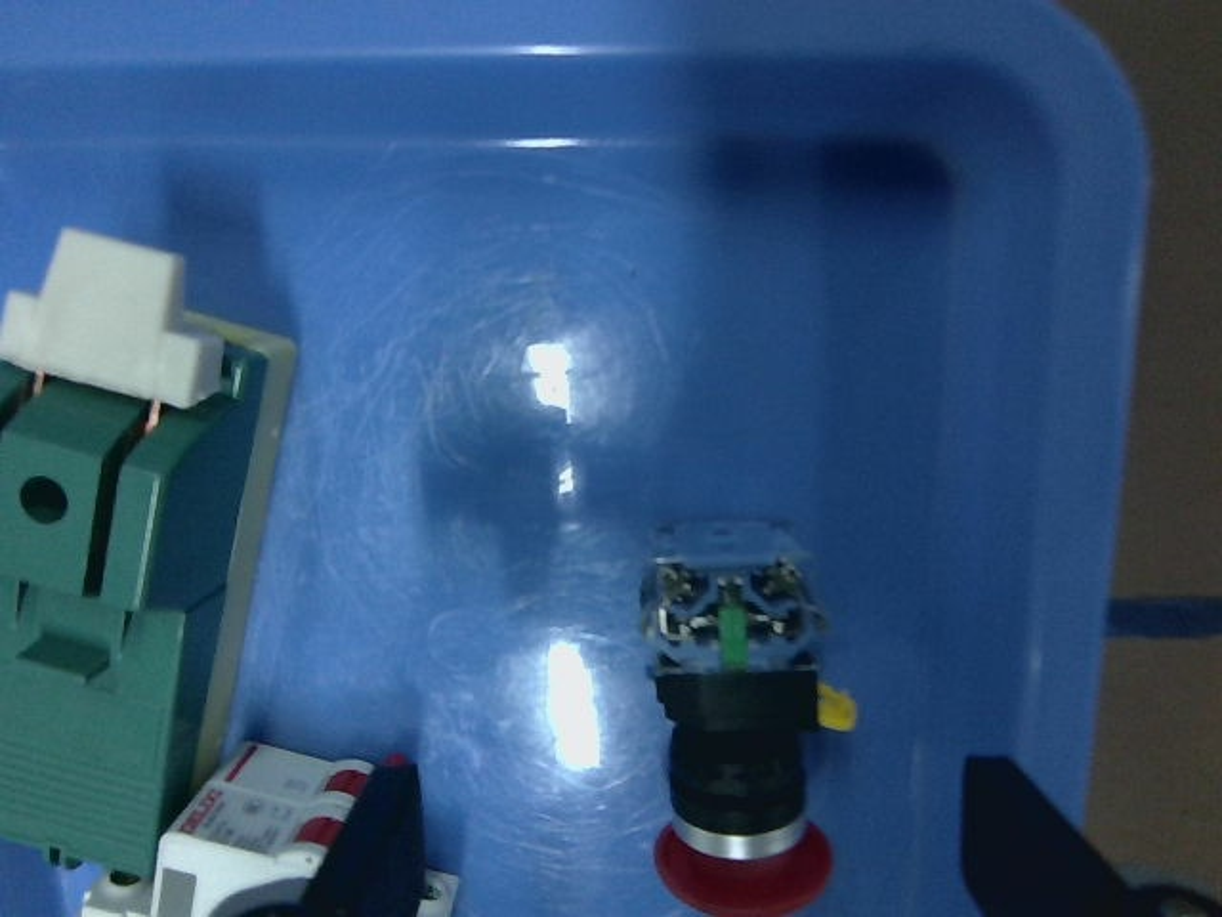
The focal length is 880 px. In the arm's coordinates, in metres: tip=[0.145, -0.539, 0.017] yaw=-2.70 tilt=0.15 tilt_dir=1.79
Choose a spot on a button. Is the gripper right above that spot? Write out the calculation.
Button: at (697, 860)
Where the gripper would land: (684, 778)
Gap right in the picture: about 0.002 m
Gap up in the picture: about -0.017 m
Picture right, in the arm's axes = (cos(yaw), sin(yaw)) = (cos(-2.70), sin(-2.70)) = (-0.904, -0.427)
Picture up, in the arm's axes = (-sin(yaw), cos(yaw)) = (0.427, -0.904)
Move = gap right * picture right + gap up * picture up = 0.002 * (-0.904, -0.427) + (-0.017) * (0.427, -0.904) = (-0.009, 0.015) m
Target = tip + move = (0.145, -0.539) + (-0.009, 0.015) = (0.136, -0.524) m
Length of the move = sqrt((-0.009)^2 + 0.015^2) = 0.017 m
Lined up (within 0.02 m)? 0.017 < 0.02, so yes
